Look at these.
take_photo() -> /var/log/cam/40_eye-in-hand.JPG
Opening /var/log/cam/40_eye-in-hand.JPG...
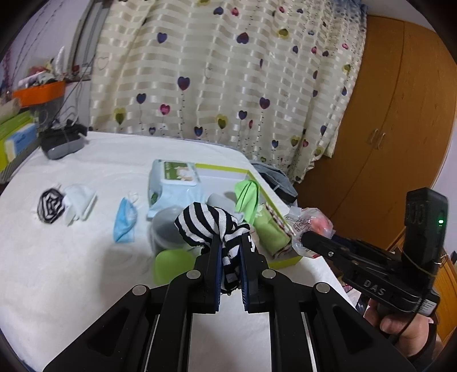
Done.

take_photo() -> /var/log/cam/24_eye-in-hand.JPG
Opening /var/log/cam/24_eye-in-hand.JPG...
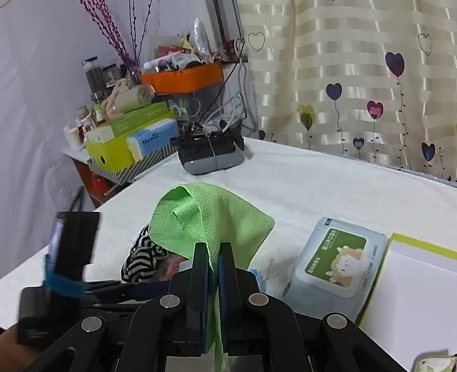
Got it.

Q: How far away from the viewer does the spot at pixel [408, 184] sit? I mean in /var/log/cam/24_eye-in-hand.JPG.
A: The z-distance from the camera to the spot at pixel [408, 184] is 39.9 cm.
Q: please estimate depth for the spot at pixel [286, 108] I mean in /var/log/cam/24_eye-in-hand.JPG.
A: The distance between the camera and the spot at pixel [286, 108] comes out to 67.0 cm.
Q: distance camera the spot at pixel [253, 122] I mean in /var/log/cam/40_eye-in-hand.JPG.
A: From where the picture was taken, the spot at pixel [253, 122] is about 88.3 cm away.
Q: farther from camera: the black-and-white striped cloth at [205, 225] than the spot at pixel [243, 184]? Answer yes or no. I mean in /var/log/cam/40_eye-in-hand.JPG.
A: No
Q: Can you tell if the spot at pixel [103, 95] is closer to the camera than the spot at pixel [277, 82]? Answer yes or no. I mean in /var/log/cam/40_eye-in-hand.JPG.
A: Yes
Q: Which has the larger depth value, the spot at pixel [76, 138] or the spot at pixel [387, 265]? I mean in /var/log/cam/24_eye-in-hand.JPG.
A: Seen from the camera, of the spot at pixel [76, 138] and the spot at pixel [387, 265] the further one is the spot at pixel [76, 138].
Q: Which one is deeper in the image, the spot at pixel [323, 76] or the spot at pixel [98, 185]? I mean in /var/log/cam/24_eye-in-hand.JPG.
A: Depth comparison of the spot at pixel [98, 185] and the spot at pixel [323, 76]: the farther is the spot at pixel [98, 185].
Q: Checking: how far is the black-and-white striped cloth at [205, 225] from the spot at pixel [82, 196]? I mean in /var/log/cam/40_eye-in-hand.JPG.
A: The 3D distance between the black-and-white striped cloth at [205, 225] and the spot at pixel [82, 196] comes to 24.9 cm.
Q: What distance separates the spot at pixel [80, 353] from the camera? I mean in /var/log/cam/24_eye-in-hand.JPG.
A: The spot at pixel [80, 353] sits 4.7 cm from the camera.
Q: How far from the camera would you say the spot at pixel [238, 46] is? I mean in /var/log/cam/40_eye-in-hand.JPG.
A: The spot at pixel [238, 46] sits 56.6 cm from the camera.
